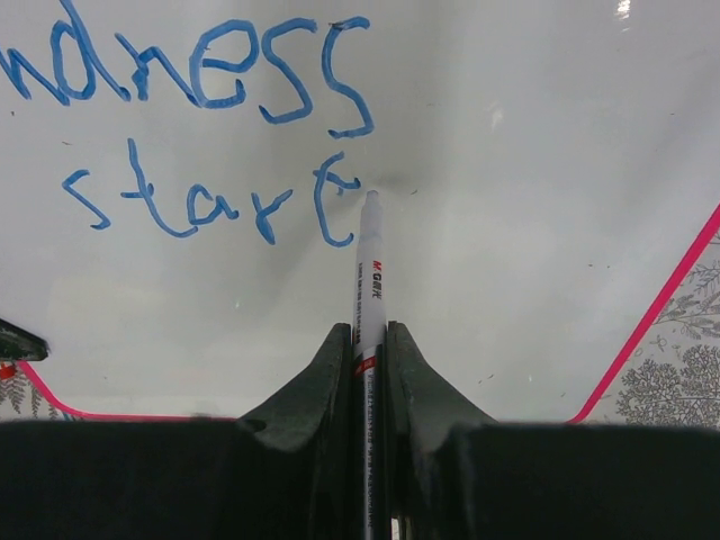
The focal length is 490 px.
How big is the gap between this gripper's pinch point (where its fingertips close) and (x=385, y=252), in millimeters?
75

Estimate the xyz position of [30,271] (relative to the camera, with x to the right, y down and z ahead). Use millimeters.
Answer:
(-156, 1, 233)

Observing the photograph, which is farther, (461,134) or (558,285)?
(558,285)

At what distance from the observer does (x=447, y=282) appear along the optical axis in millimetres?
230

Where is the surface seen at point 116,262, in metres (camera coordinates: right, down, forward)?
(-0.113, -0.003, 0.228)

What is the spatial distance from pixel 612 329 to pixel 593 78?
0.139 meters

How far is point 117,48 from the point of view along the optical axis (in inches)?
6.33

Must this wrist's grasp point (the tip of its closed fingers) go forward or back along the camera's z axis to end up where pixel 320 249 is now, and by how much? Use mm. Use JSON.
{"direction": "forward", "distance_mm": 69}

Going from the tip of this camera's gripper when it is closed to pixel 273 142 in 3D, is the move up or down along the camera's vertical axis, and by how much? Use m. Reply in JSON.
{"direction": "up", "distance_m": 0.068}

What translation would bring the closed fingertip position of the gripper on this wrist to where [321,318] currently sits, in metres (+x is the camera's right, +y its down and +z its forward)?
(-0.023, 0.005, 0.102)

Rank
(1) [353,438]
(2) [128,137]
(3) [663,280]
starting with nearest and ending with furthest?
(1) [353,438]
(2) [128,137]
(3) [663,280]

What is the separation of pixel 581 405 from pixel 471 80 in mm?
226

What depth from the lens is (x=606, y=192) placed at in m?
0.193

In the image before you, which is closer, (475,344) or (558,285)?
(558,285)

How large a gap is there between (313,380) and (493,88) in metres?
0.121

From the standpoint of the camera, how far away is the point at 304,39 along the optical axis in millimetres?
157

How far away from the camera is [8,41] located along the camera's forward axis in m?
0.160

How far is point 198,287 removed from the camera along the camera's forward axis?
0.238m

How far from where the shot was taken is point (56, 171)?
194 mm

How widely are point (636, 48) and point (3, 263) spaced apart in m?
0.276

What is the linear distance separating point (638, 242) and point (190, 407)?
275mm

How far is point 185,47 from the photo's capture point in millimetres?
160

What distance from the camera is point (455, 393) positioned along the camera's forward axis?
0.305 feet

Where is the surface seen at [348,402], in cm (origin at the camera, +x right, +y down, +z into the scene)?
(-0.2, 2.9, 10.6)

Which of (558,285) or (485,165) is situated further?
(558,285)

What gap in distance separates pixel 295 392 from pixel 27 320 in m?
0.231

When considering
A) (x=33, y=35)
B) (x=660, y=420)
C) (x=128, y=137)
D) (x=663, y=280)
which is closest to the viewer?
(x=33, y=35)
